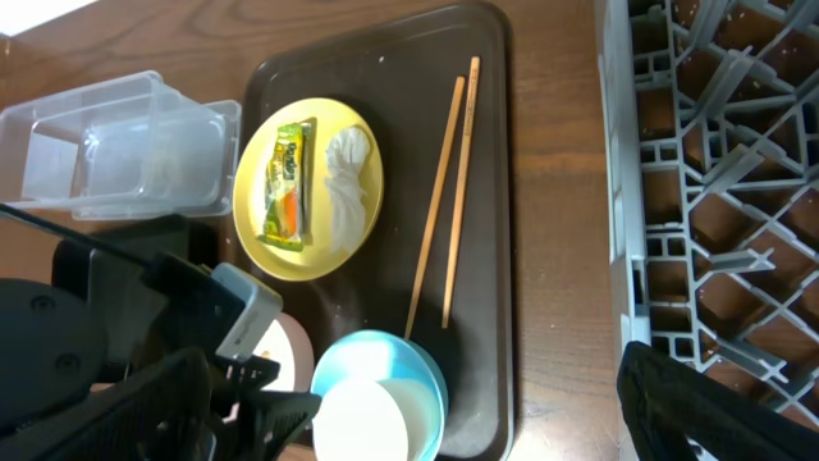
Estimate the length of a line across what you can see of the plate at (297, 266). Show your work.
Physical size ~ 18.3 cm
Edge pixels: (308, 99), (308, 279)
Size in the image = 279 - 99 = 180 px
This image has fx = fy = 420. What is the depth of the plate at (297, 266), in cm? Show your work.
Distance = focal length * physical size / size in the image = 420 * 18.3 / 180 = 42.7 cm
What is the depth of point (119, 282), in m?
0.55
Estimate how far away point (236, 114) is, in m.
0.49
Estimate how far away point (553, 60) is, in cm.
34.4
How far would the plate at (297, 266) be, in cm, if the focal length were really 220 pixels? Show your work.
Distance = focal length * physical size / size in the image = 220 * 18.3 / 180 = 22.4 cm
